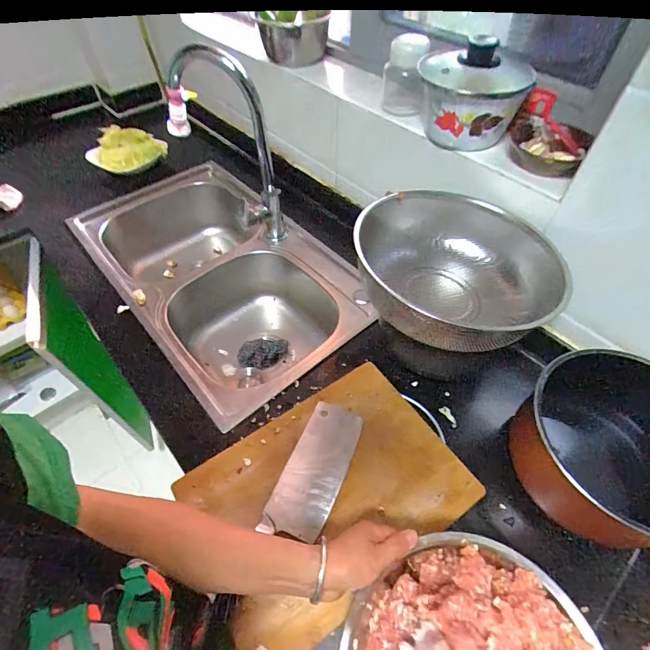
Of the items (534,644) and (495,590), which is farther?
(495,590)

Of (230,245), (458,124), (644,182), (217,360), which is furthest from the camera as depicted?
(230,245)

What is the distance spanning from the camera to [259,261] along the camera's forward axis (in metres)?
0.889

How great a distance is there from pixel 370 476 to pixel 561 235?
448 millimetres

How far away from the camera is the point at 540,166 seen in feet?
1.872

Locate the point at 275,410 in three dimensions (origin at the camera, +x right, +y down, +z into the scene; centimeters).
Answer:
(-8.1, 13.9, 61.1)

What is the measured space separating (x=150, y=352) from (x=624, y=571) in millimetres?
771

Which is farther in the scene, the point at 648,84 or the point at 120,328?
the point at 120,328

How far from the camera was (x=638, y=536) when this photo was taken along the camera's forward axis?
46.0 cm

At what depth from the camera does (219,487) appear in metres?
0.522

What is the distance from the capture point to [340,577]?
0.372 meters

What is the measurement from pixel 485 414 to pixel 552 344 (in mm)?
157

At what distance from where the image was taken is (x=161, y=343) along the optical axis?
2.270 ft

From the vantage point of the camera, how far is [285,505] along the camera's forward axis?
20.08 inches

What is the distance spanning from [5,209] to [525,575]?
1.262 metres

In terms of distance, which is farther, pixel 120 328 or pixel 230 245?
pixel 230 245

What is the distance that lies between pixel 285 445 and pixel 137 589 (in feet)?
0.962

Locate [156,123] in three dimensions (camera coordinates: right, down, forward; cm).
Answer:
(-52.5, -62.9, 117.7)

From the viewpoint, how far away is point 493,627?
1.187 ft

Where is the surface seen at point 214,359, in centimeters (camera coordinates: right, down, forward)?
(-24.8, 7.7, 84.7)

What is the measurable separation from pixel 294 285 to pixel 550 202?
0.538m

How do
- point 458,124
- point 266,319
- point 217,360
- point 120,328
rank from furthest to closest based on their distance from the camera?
point 266,319
point 217,360
point 120,328
point 458,124

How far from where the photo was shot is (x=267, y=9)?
707 millimetres
